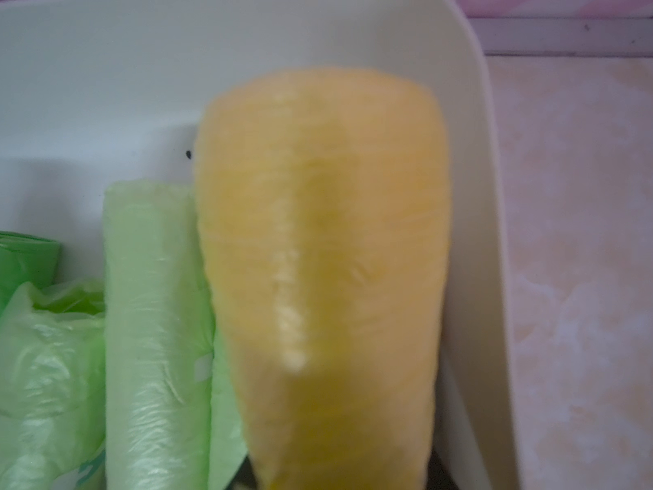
Quick sanity check: the pale green roll at [154, 318] more than 8 inches out from the camera? Answer: no
What depth would a depth sensor at the camera report for point [153, 364] (inches)? Answer: Looks like 4.1 inches.
How far are the pale green roll at [154, 318] and point [118, 385] from each other (inches)? Answer: Around 1.1 inches, point to point.
How much distance separates the camera from point [19, 190] (inches)? Answer: About 6.6 inches from the camera.
Which is farther from the spot the photo was taken from, point [637, 174] or point [118, 385]? Answer: Point [637, 174], by depth.
